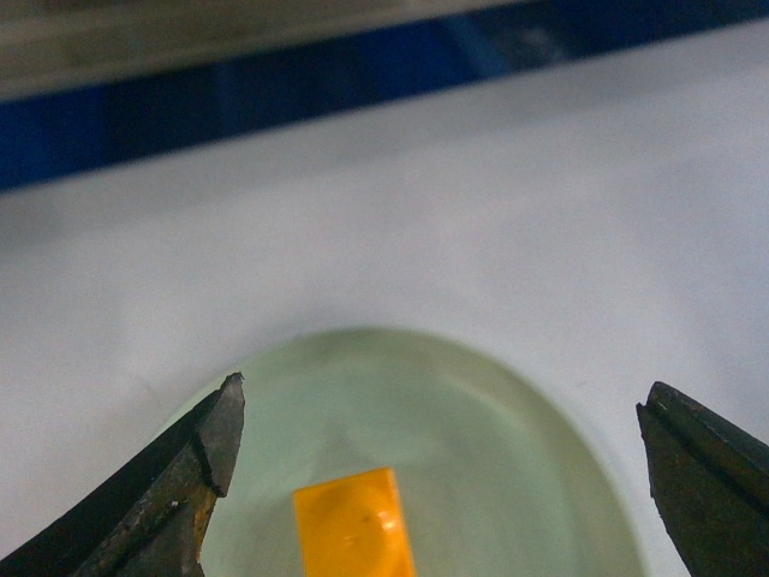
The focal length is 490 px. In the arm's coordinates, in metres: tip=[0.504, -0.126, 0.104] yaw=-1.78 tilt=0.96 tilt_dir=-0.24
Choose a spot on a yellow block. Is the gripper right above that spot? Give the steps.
Yellow block: at (351, 525)
Spot straight below the gripper: (413, 456)
Error right in the image ≈ -0.020 m
Error up in the image ≈ -0.023 m
Image right, in the arm's axes = (cos(yaw), sin(yaw)) = (cos(-1.78), sin(-1.78)) = (-0.208, -0.978)
Image up, in the arm's axes = (-sin(yaw), cos(yaw)) = (0.978, -0.208)
Move = error right × image right + error up × image up = -0.020 × (-0.208, -0.978) + (-0.023) × (0.978, -0.208) = (-0.018, 0.024) m
Goal = tip + move = (0.504, -0.126) + (-0.018, 0.024) = (0.486, -0.102) m
Length of the move = √((-0.018)² + 0.024²) = 0.030 m
Lined up (within 0.02 m)? 0.030 ≥ 0.02, so no
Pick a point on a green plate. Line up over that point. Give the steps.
Green plate: at (506, 493)
Spot straight below the gripper: (413, 456)
Error right in the image ≈ 0.034 m
Error up in the image ≈ -0.013 m
Image right, in the arm's axes = (cos(yaw), sin(yaw)) = (cos(-1.78), sin(-1.78)) = (-0.208, -0.978)
Image up, in the arm's axes = (-sin(yaw), cos(yaw)) = (0.978, -0.208)
Move = error right × image right + error up × image up = 0.034 × (-0.208, -0.978) + (-0.013) × (0.978, -0.208) = (-0.020, -0.031) m
Goal = tip + move = (0.504, -0.126) + (-0.020, -0.031) = (0.484, -0.157) m
Length of the move = √((-0.020)² + (-0.031)²) = 0.037 m
Lined up before moving (within 0.02 m)? 0.037 ≥ 0.02, so no
